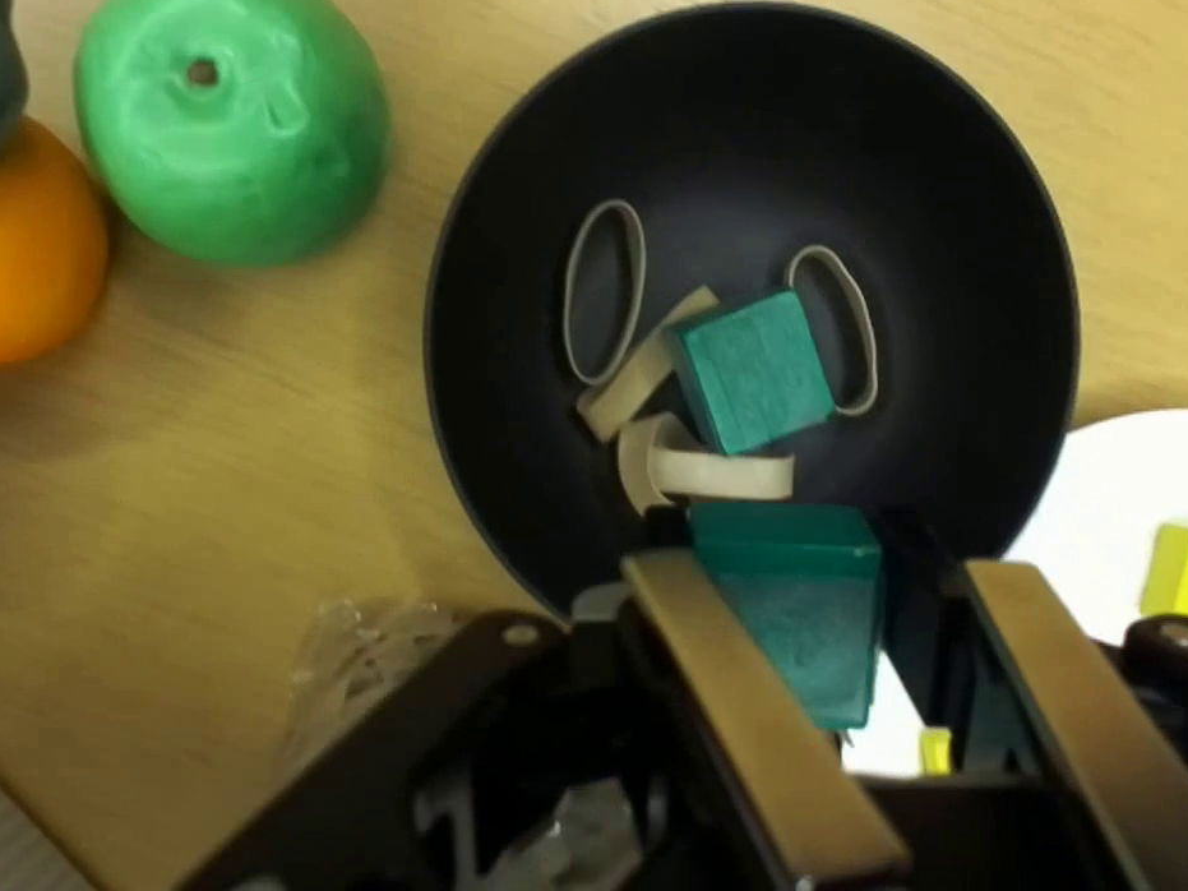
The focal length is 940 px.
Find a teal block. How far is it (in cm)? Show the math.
Position in the image: (754, 384)
Edge pixels: (685, 396), (817, 353)
Span in the image = sqrt((817 - 685)**2 + (396 - 353)**2) = 139 px
True span ~ 4.0 cm
Distance from the camera = focal length * true span / span in the image = 940 * 4.0 / 139 = 27.1 cm
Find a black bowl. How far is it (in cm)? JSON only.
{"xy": [754, 116], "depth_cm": 27.5}
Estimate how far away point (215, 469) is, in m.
0.29
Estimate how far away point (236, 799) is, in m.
0.30
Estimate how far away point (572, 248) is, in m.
0.29
